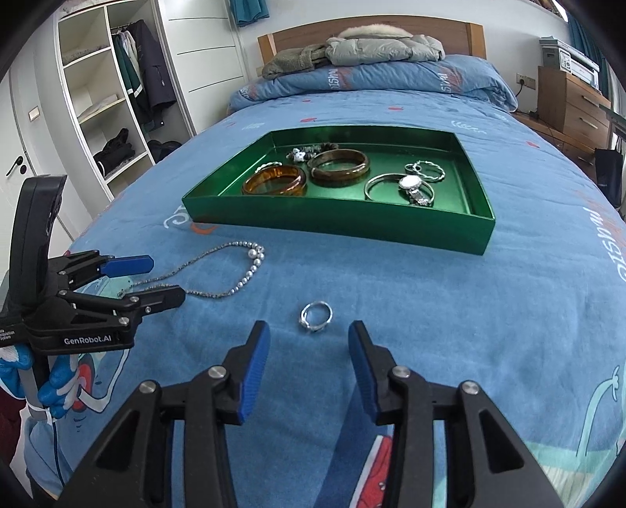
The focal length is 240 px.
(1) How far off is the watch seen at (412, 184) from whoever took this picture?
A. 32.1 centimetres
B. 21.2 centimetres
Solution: B
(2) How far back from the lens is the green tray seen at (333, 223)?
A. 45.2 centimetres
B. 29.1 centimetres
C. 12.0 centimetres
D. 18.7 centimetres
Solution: D
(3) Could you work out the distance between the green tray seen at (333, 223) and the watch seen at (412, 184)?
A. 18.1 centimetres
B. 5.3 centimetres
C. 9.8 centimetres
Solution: C
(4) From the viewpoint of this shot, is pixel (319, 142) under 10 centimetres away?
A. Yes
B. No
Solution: B
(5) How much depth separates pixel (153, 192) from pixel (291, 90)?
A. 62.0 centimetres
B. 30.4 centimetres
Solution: A
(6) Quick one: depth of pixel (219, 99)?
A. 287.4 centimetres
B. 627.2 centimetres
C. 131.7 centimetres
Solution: C
